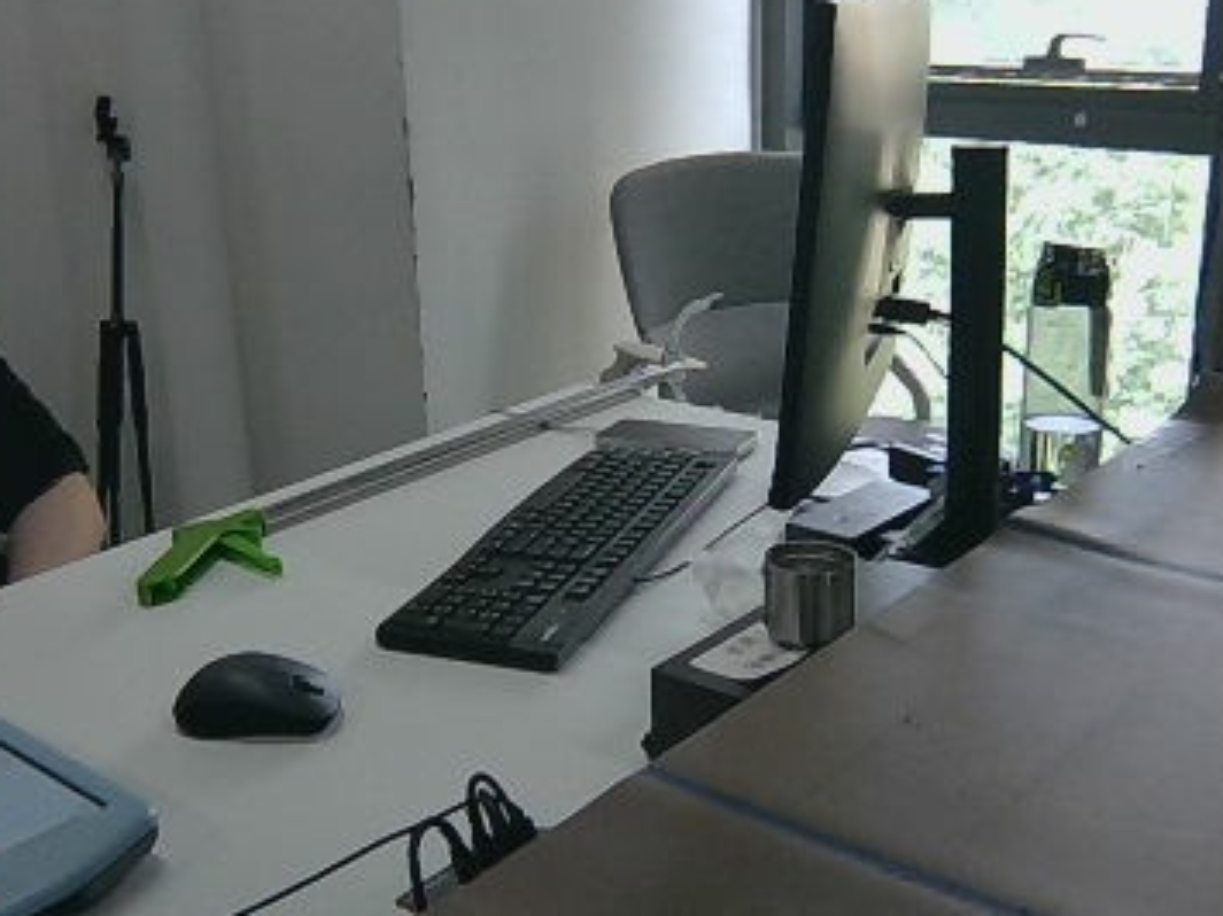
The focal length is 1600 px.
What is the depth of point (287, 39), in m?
2.317
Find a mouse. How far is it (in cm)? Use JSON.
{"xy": [249, 693], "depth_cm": 103.6}
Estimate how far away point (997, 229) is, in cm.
118.2
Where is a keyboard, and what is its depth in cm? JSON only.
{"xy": [549, 573], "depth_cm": 123.6}
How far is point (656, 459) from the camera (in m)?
1.494
